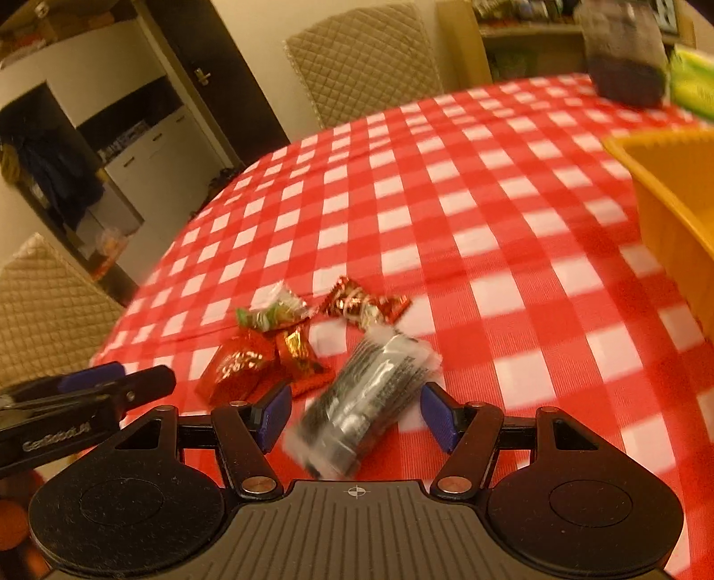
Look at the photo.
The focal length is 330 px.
<question>I'd like the distance from the camera to the spot at column 461, row 83. [m] Round it.</question>
<answer>Around 0.96 metres.</answer>
<question>I'd like the distance from the camera to the spot at column 321, row 408. [m] Round it.</question>
<answer>Around 0.13 metres.</answer>
<question>I'd like the distance from the camera to the spot at column 390, row 264. [m] Round it.</question>
<answer>Around 0.23 metres.</answer>
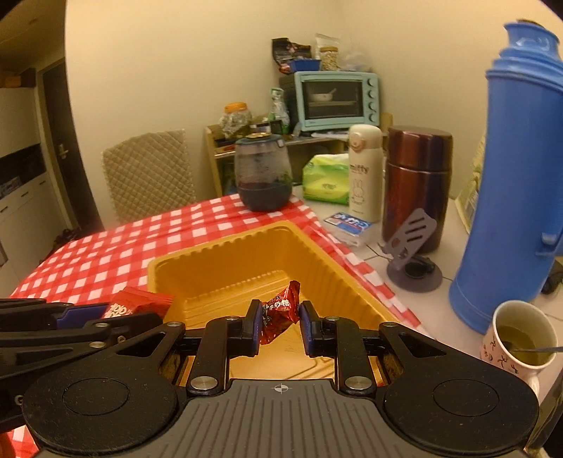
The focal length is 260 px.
<question>I'd like the distance from the camera to the spot at column 327, row 289. [m] Round it.</question>
<answer>Around 0.29 metres.</answer>
<question>I'd like the distance from the camera to the spot at column 141, row 221. [m] Round it.</question>
<answer>Around 0.63 metres.</answer>
<question>I'd like the distance from the camera to the spot at column 337, row 81. [m] Round it.</question>
<answer>Around 1.06 metres.</answer>
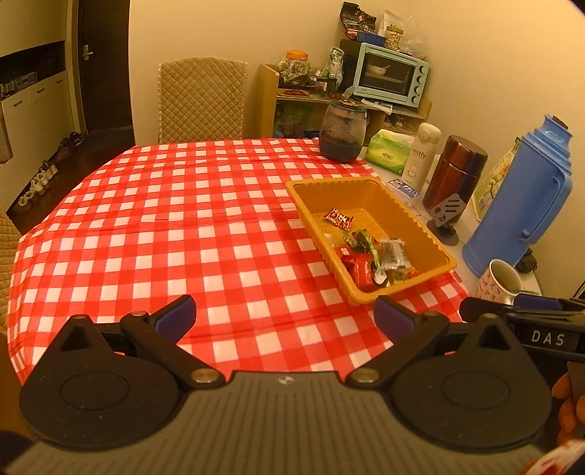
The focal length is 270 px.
<question>I'd like the distance from the camera to the spot at column 131, row 236. [m] Round it.</question>
<answer>Around 0.42 metres.</answer>
<question>I'd like the distance from the camera to the spot at column 357, row 219. [m] Round it.</question>
<answer>Around 0.54 metres.</answer>
<question>I'd like the distance from the camera to the spot at column 386, row 111. [m] Round it.</question>
<answer>Around 1.21 metres.</answer>
